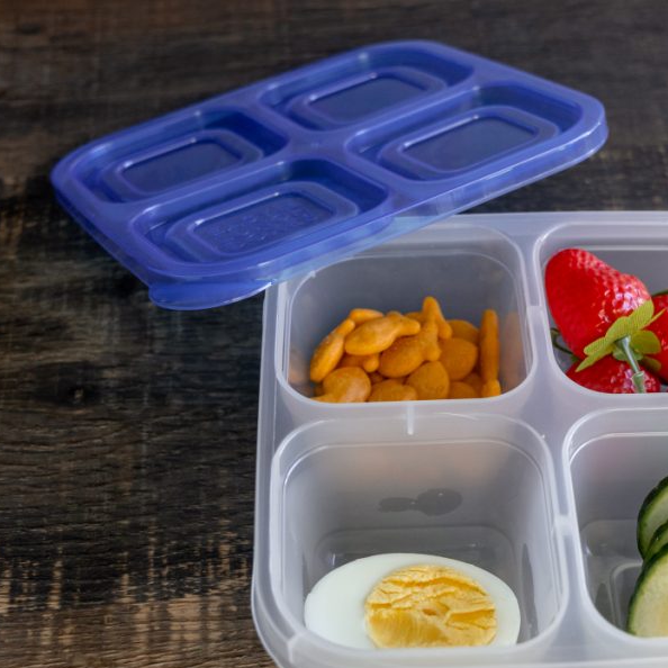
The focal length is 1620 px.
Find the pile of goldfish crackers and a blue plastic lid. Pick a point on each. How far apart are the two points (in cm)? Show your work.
Pile of goldfish crackers: at (407, 355), depth ~ 49.3 cm
Blue plastic lid: at (318, 165), depth ~ 51.1 cm
Offset in the image plane ~ 6.7 cm
Depth offset = 51.1 - 49.3 = 1.8 cm
Straight-line distance = sqrt(offset in the image plane**2 + depth offset**2) = sqrt(6.7**2 + 1.8**2) = 6.9 cm
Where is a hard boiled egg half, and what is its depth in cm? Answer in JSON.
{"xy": [412, 604], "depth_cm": 45.0}
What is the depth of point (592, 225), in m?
0.52
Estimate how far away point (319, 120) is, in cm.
53.1
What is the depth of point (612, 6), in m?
0.65
